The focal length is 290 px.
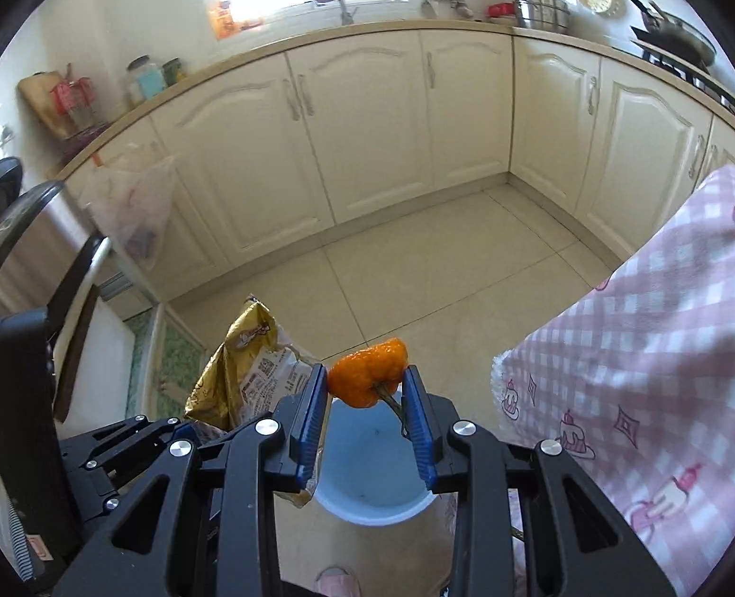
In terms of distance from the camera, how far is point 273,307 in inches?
39.62

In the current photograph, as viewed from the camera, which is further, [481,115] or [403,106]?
[481,115]

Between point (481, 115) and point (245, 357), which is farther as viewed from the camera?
point (481, 115)

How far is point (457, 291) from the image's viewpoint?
36.19 inches

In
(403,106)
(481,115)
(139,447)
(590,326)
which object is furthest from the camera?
(481,115)

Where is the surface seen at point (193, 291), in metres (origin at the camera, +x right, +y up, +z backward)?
(-0.709, 0.031, -1.044)

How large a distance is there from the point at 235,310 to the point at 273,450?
3.525 ft

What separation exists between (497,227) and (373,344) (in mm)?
698

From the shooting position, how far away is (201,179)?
0.761 metres

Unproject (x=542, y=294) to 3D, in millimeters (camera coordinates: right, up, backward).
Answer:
(581, 14, -845)

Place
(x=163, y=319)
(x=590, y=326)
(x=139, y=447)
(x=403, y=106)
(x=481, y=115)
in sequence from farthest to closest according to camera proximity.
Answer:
(x=481, y=115), (x=403, y=106), (x=163, y=319), (x=590, y=326), (x=139, y=447)

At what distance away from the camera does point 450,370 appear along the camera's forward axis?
0.755 metres

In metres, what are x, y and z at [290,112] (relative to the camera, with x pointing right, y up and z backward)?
(-0.228, 0.560, -0.727)

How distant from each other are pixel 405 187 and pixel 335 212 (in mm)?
292

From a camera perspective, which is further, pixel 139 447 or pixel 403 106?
pixel 403 106

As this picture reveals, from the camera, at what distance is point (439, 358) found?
0.784 m

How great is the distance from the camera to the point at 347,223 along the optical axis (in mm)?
1125

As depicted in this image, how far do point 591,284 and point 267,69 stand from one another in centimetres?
126.0

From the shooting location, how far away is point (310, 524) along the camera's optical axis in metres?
0.547

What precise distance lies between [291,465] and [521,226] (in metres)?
1.241

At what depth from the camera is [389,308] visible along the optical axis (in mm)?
923

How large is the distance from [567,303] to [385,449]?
28.82 inches

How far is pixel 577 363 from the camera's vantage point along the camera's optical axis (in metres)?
0.186
